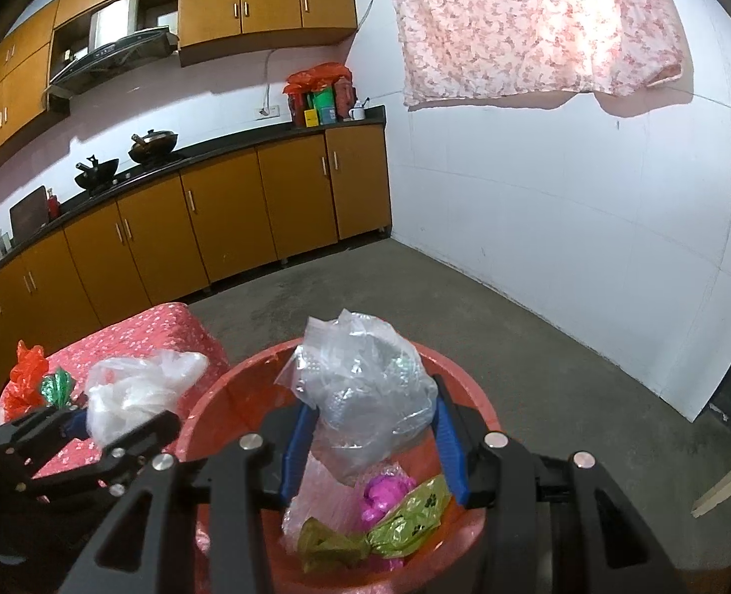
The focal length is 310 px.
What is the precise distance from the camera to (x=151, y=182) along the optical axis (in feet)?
3.86

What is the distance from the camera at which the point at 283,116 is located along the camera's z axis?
1.81 m

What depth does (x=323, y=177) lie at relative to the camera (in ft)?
5.25

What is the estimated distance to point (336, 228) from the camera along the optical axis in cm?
178.3

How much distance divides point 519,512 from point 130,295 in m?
1.86

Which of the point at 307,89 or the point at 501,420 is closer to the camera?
the point at 501,420

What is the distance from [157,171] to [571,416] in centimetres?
195.5

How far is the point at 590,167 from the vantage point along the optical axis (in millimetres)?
695

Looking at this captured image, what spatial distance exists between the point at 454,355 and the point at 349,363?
961 mm

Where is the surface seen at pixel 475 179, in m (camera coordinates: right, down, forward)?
(0.461, -0.505, 1.177)

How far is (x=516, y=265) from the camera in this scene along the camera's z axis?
113.9 cm

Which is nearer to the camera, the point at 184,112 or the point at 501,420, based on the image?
the point at 501,420

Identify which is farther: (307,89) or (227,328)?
(307,89)

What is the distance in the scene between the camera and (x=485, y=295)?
1.29m

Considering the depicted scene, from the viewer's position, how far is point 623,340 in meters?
0.75

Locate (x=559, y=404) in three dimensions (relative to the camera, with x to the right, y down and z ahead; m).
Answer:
(0.574, 0.316, 0.735)

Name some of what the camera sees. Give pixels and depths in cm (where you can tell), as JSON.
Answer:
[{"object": "pink wad", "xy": [386, 492], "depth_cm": 26.7}, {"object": "clear crinkled plastic bag", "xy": [366, 402]}]

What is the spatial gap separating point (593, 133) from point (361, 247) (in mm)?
1460
